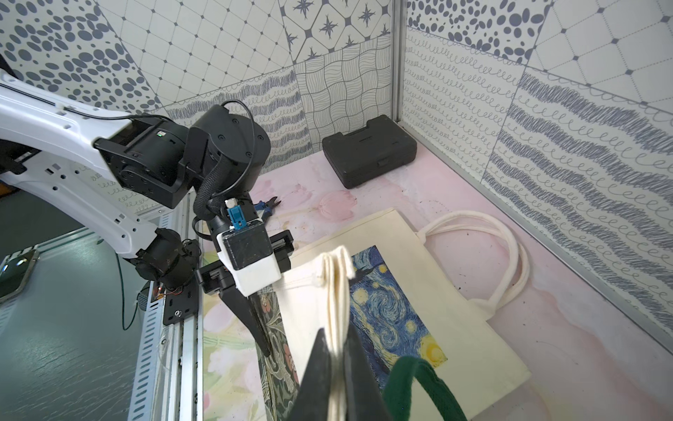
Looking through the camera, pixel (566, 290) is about 16.6 inches away.
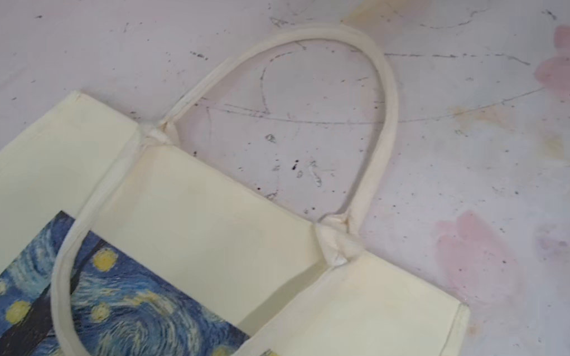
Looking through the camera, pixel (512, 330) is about 10.4 inches away.
